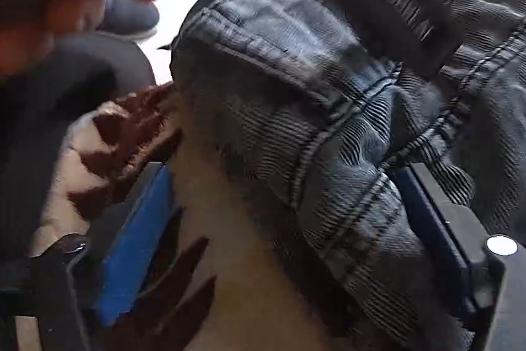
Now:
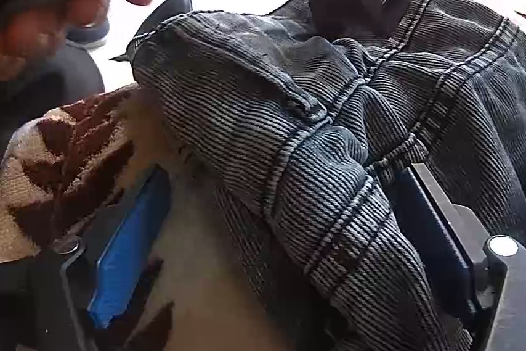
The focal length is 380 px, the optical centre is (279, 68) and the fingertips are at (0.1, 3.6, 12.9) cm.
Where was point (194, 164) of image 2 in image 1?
[232, 154]
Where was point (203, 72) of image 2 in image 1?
[229, 73]
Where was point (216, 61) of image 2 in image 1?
[239, 64]
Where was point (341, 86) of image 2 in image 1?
[369, 78]
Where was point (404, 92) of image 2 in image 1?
[429, 88]
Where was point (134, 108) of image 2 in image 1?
[181, 100]
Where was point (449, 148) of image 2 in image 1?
[470, 142]
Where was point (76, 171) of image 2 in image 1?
[128, 159]
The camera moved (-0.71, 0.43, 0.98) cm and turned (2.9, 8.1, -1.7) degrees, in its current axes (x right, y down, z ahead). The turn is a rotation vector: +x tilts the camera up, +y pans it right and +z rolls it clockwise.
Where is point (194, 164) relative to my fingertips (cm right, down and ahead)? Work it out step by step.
Match in image 1: (232, 154)
Lens distortion: too large to triangulate
Depth by eye ≈ 12.4 cm
Right of the camera = (x − centre x) × depth / focal length = (194 − 279) × 12.4 / 380 = -2.8 cm
Down from the camera = (y − centre y) × depth / focal length = (164 − 68) × 12.4 / 380 = 3.1 cm
Offset = (right, down, depth) − fingertips = (-2.8, 3.1, 12.4) − (0.1, 3.6, 12.9) = (-2.9, -0.5, -0.5) cm
Would the fingertips close on that exact spot? maybe
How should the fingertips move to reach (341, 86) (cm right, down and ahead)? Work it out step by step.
Match in image 1: (369, 78)
Lens distortion: small
Corrected for the turn = (369, 78) rotated by (-2.9, -8.1, 1.7) degrees = (313, 99)
Shift in x = 313 − 341 = -28 px
Pixels from centre = 313 − 279 = 34 px
Depth = (focal length × move right − pixels from centre × move ahead) / shift = (380 × (-0.71) − 34 × 0.98) / (-28) = (-269.8 − 33.32) / (-28) = -303.12 / (-28) = 10.8 cm
Right of the camera = (x − centre x) × depth / focal length = (341 − 279) × 10.8 / 380 = 1.8 cm
Down from the camera = (y − centre y) × depth / focal length = (86 − 68) × 10.8 / 380 = 0.5 cm
Offset = (right, down, depth) − fingertips = (1.8, 0.5, 10.8) − (0.1, 3.6, 12.9) = (1.7, -3.1, -2.1) cm
Would the fingertips close on that exact spot? no
